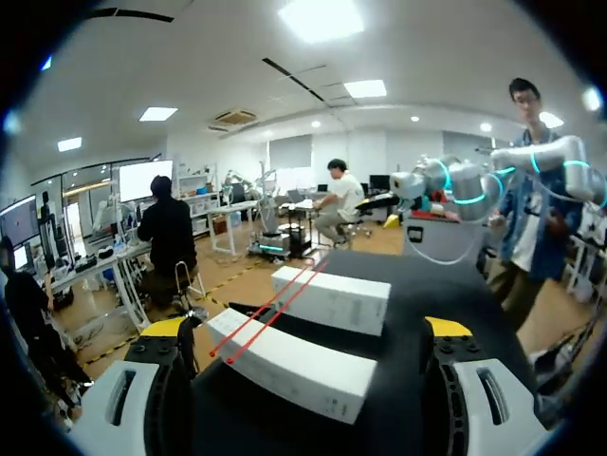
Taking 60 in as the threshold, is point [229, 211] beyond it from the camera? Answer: Yes.
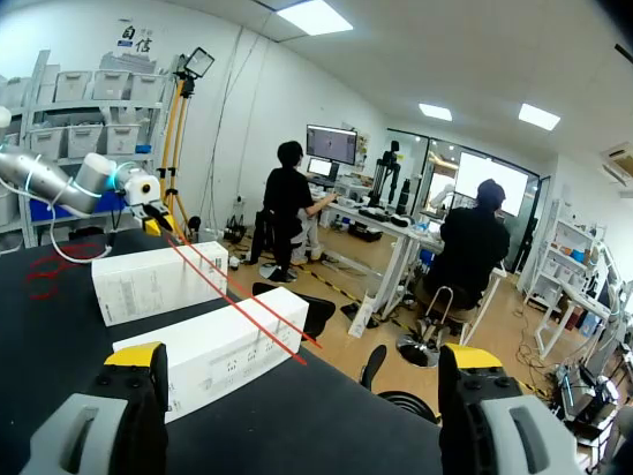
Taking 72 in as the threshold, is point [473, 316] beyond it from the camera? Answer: No.
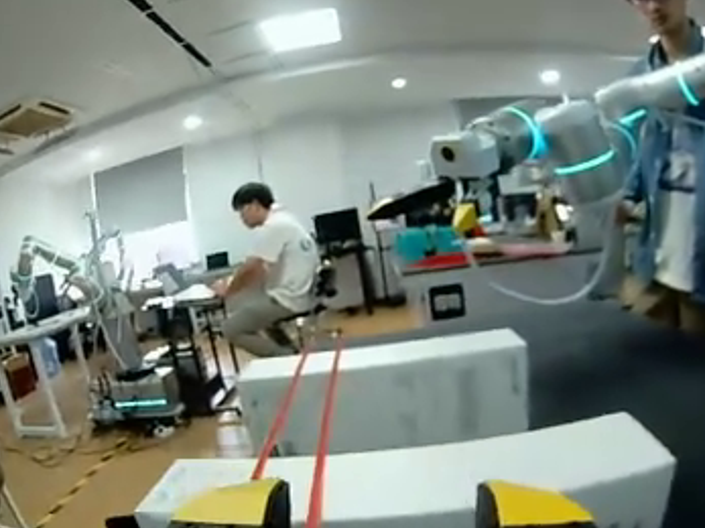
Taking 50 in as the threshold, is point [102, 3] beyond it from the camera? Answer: Yes.
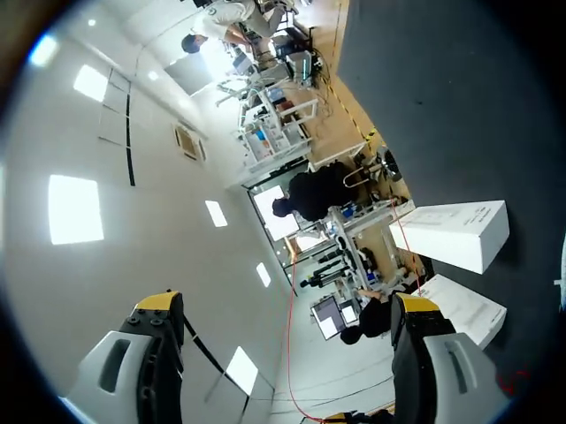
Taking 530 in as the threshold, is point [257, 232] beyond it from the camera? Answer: No.
